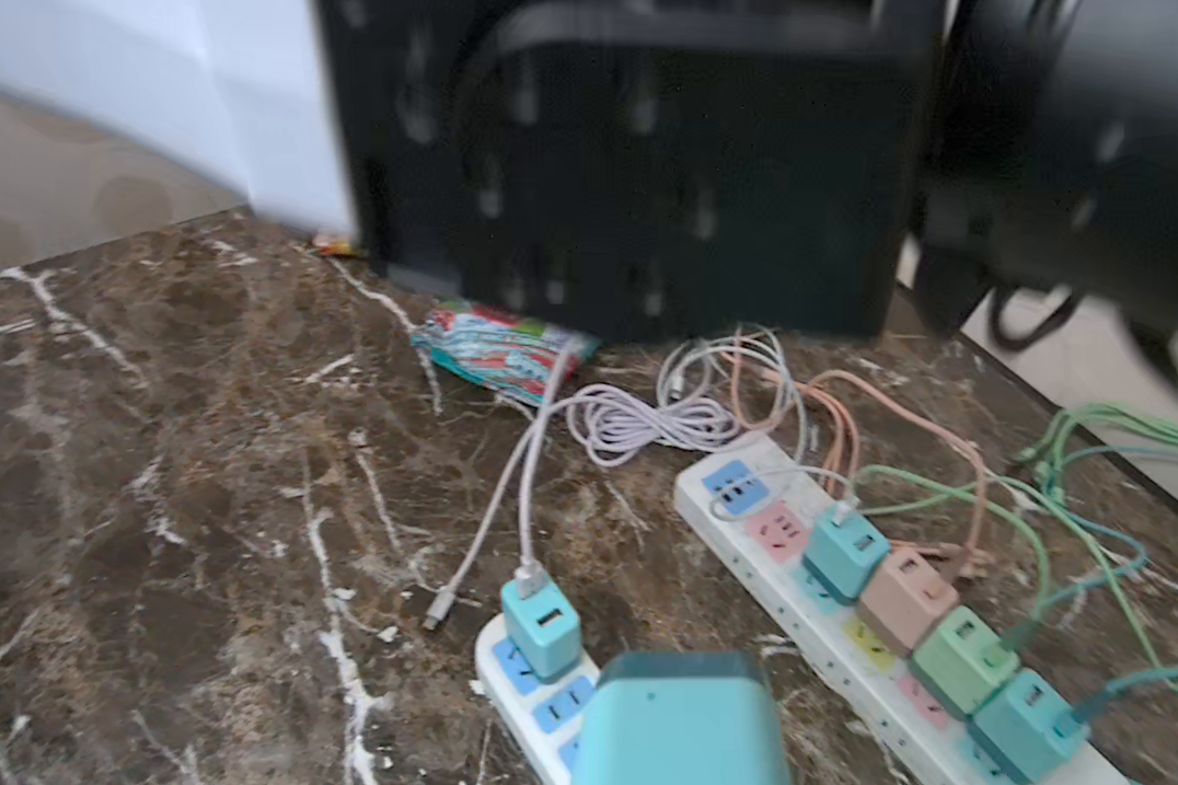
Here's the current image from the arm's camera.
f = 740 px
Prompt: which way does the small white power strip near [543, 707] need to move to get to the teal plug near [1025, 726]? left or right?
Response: right

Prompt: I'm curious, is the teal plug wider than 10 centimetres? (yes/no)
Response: no

